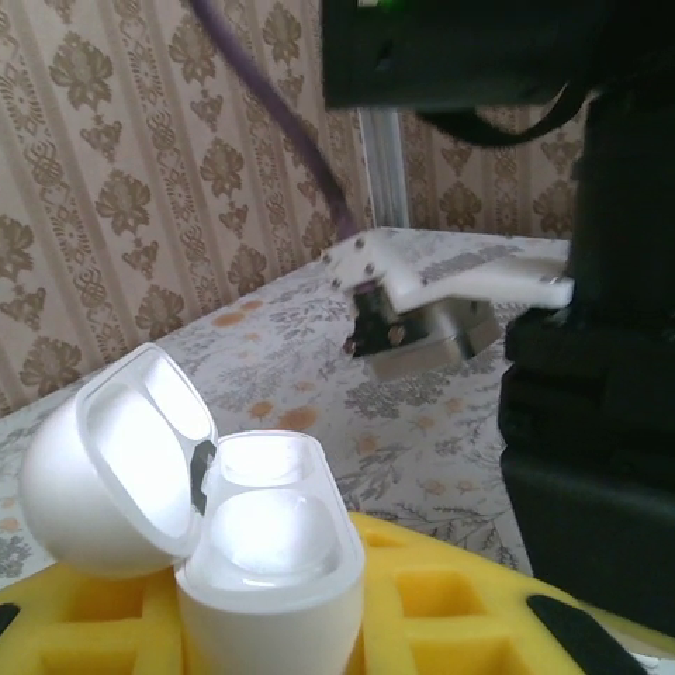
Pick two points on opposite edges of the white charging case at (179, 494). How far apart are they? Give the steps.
True span ≈ 3.8 cm
Edge pixels: (61, 408), (359, 625)
Apparent span = √((359 − 61)² + (625 − 408)²) = 369 px
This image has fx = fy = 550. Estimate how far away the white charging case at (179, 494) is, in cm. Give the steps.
Distance = focal length × true span / apparent span = 550 × 3.8 / 369 = 5.7 cm
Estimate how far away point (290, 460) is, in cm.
8.5
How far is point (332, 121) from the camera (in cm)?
78.7
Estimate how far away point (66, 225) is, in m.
0.57
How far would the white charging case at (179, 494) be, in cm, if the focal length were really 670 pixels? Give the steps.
Distance = focal length × true span / apparent span = 670 × 3.8 / 369 = 6.9 cm
